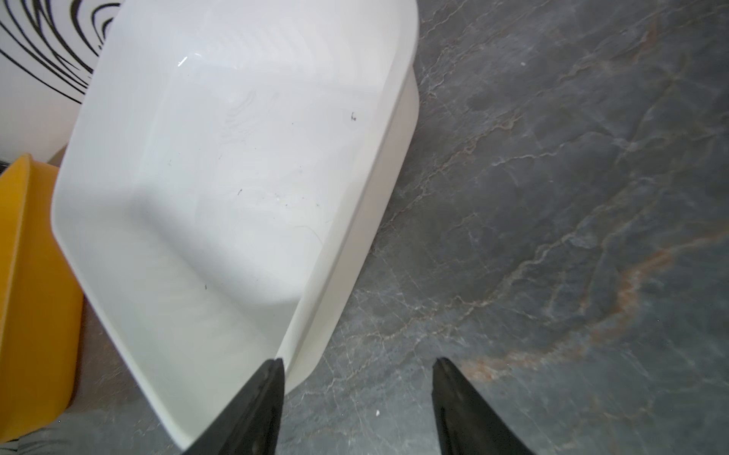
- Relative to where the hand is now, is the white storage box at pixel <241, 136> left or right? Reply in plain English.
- Measured against the claw, the white storage box at pixel <241, 136> lies left.
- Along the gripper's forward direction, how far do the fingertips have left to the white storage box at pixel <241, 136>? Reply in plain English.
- Along where the gripper points, the separation between its tips and the white storage box at pixel <241, 136> is 19.0 cm.
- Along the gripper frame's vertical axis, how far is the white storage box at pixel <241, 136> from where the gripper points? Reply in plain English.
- For the arm to point straight at the white storage box at pixel <241, 136>, its up/down shift in the tool frame is 5.1 cm up.
